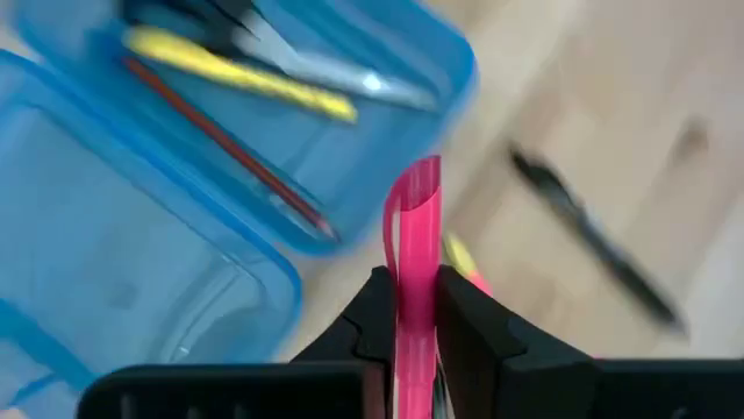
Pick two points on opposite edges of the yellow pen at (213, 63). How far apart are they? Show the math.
Physical size: about 14.0 cm
Endpoints: (129, 34), (357, 114)
Apparent size = sqrt((357 - 129)^2 + (114 - 34)^2) = 242 px
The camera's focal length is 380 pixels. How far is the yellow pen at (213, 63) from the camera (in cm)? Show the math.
Distance = focal length * physical size / apparent size = 380 * 14.0 / 242 = 22.0 cm
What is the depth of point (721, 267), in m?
0.210
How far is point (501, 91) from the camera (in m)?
0.221
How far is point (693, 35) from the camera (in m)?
0.227
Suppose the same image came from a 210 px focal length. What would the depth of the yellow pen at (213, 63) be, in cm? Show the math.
Distance = focal length * physical size / apparent size = 210 * 14.0 / 242 = 12.1 cm
